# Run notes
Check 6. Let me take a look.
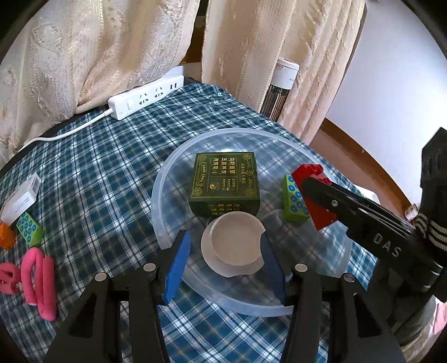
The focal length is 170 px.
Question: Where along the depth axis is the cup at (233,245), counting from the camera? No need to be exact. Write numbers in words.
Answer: Fourteen centimetres

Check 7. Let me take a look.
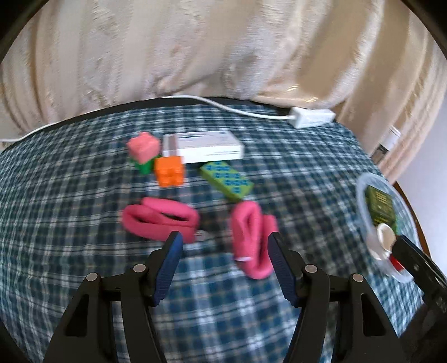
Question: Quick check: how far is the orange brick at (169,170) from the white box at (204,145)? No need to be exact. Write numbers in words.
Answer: Five centimetres

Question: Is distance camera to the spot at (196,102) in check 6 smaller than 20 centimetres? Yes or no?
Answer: No

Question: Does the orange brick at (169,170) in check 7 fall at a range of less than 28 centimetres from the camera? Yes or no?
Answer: Yes

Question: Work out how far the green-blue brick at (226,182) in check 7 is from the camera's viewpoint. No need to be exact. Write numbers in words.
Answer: Twenty centimetres

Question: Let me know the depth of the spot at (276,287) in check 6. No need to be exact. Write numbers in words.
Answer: Seven centimetres

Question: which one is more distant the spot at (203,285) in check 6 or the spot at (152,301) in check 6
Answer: The spot at (203,285) in check 6

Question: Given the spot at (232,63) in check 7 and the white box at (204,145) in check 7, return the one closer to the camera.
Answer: The white box at (204,145) in check 7

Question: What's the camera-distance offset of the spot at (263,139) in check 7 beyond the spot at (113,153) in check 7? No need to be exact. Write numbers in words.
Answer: Seven centimetres

